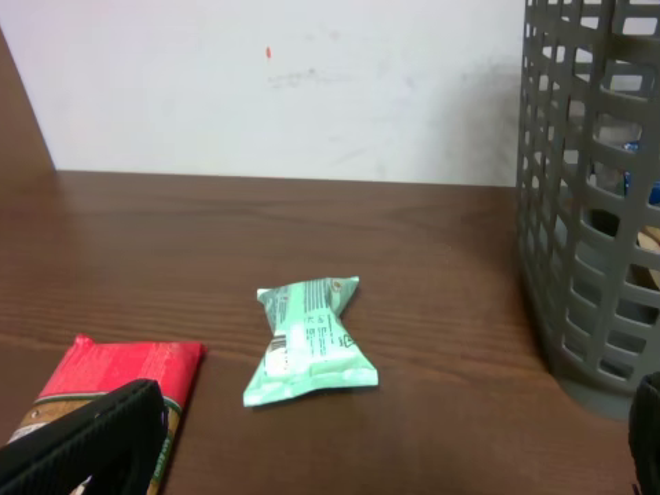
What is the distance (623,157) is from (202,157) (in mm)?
594

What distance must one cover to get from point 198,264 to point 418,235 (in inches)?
9.40

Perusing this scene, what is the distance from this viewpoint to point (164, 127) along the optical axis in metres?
0.667

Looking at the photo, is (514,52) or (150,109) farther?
(150,109)

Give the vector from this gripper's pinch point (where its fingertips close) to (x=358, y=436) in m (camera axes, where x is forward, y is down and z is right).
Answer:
(0.189, 0.087, 0.010)

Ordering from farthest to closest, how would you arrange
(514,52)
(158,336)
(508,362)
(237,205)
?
(237,205) → (514,52) → (158,336) → (508,362)

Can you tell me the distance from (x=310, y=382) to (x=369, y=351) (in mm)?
67

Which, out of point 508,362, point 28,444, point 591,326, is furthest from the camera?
point 508,362

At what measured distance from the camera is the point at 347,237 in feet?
1.665

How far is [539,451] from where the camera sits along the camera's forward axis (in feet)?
0.861

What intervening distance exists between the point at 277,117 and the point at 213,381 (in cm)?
39.8

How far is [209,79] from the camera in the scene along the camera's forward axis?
2.016 feet

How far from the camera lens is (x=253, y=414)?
0.307m

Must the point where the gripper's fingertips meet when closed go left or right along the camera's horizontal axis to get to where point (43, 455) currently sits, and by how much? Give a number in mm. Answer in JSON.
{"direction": "left", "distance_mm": 49}

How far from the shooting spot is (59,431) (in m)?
0.070

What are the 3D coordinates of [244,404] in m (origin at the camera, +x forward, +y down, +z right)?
(0.314, 0.108, -0.058)

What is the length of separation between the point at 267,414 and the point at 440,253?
0.250 metres

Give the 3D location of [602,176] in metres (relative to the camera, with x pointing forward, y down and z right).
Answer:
(0.212, -0.036, 0.138)

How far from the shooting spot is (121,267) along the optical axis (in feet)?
1.575

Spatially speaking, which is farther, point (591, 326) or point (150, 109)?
point (150, 109)

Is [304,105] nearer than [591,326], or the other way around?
[591,326]

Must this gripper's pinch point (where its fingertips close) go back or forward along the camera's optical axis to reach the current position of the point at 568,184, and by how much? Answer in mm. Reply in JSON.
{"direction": "forward", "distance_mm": 137}

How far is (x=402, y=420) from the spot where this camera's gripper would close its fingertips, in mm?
217

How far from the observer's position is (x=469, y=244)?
480 mm

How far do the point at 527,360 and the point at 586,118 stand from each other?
197mm

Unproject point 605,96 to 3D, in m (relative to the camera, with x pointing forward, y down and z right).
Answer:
(0.185, -0.067, 0.122)

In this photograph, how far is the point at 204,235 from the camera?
529 mm
